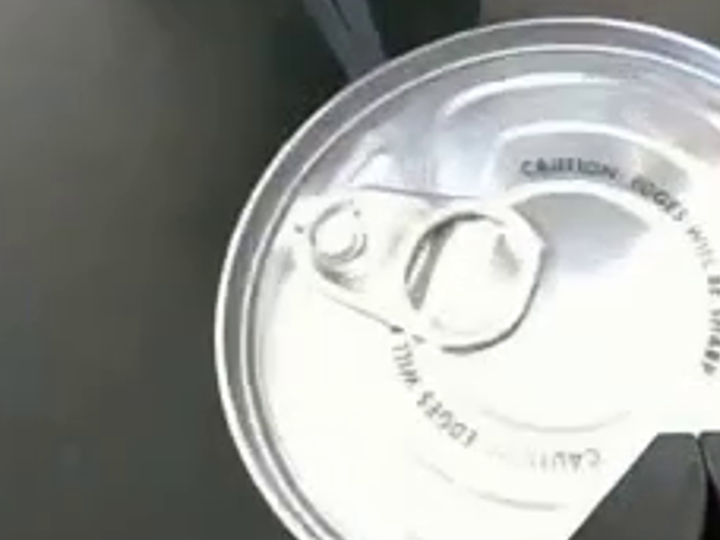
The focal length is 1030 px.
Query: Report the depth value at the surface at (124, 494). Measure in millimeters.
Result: Somewhere near 165 mm.
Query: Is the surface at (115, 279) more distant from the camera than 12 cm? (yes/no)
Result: Yes.
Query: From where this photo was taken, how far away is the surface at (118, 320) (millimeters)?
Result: Roughly 179 mm from the viewpoint.
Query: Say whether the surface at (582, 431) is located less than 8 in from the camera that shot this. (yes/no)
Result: Yes.
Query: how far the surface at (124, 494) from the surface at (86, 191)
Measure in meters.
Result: 0.055 m
